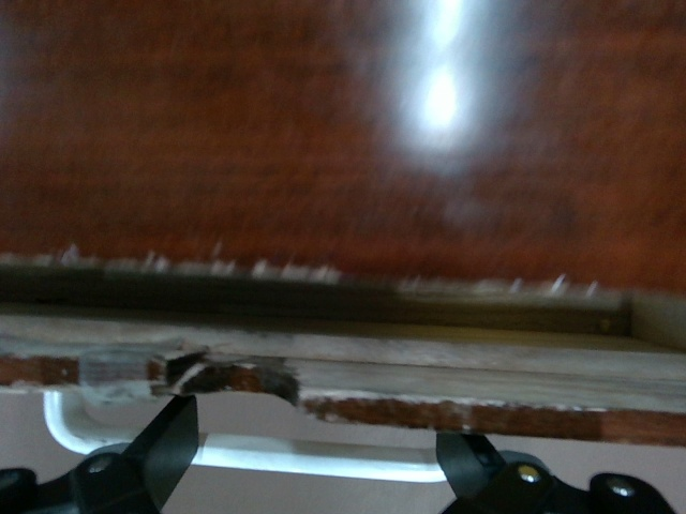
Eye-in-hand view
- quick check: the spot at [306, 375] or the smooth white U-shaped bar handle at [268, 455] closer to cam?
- the spot at [306, 375]
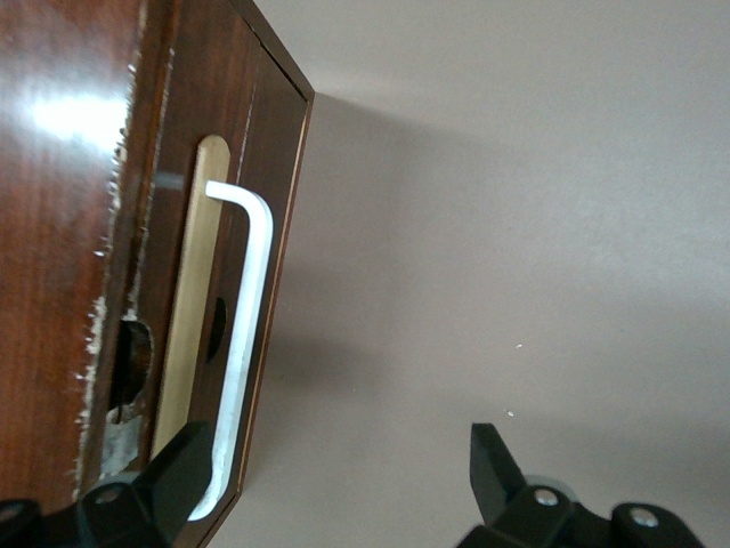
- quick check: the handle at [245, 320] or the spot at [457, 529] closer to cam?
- the handle at [245, 320]
